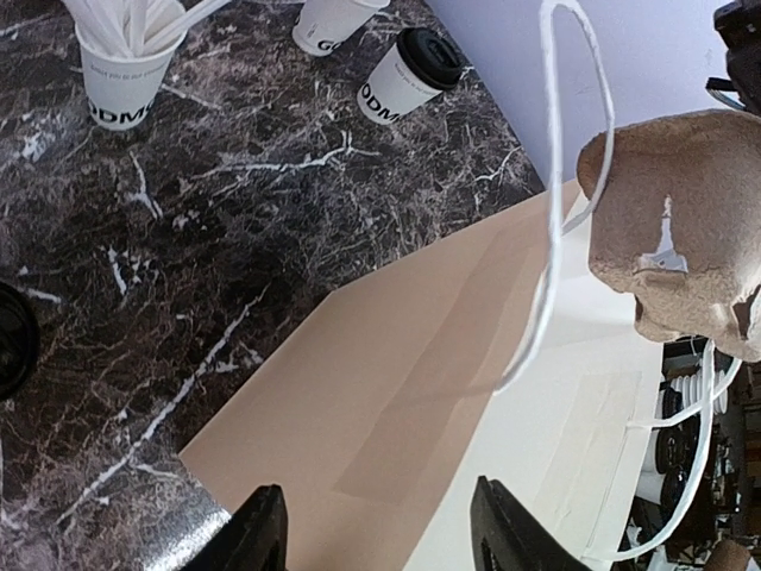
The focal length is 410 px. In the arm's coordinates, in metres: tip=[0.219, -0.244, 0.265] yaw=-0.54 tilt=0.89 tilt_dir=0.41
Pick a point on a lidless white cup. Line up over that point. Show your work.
Lidless white cup: pixel (123, 86)
Going straight down, the gripper lands at: (193, 425)
Error right in the picture ≈ -0.102 m
Error up in the picture ≈ 0.240 m
Picture right, in the arm's axes = (cos(yaw), sin(yaw)) = (cos(-0.54), sin(-0.54)) = (0.858, -0.514)
Picture up, in the arm's axes = (-sin(yaw), cos(yaw)) = (0.514, 0.858)
Move = error right × picture right + error up × picture up = -0.102 × (0.858, -0.514) + 0.240 × (0.514, 0.858) = (0.036, 0.258) m
New position = tip + move = (0.219, -0.244) + (0.036, 0.258) = (0.255, 0.014) m
Distance to move = √(0.036² + 0.258²) = 0.260 m
Lined up to begin with (within 0.02 m)? 0.260 ≥ 0.02, so no
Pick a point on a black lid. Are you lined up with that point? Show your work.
Black lid: pixel (429, 56)
Going straight down, the gripper lands at: (193, 425)
Error right in the picture ≈ 0.169 m
Error up in the picture ≈ 0.365 m
Picture right, in the arm's axes = (cos(yaw), sin(yaw)) = (cos(-0.54), sin(-0.54)) = (0.858, -0.514)
Picture up, in the arm's axes = (-sin(yaw), cos(yaw)) = (0.514, 0.858)
Move = error right × picture right + error up × picture up = 0.169 × (0.858, -0.514) + 0.365 × (0.514, 0.858) = (0.333, 0.226) m
New position = tip + move = (0.219, -0.244) + (0.333, 0.226) = (0.552, -0.018) m
Distance to move = √(0.333² + 0.226²) = 0.402 m
Lined up (within 0.02 m)? 0.402 ≥ 0.02, so no
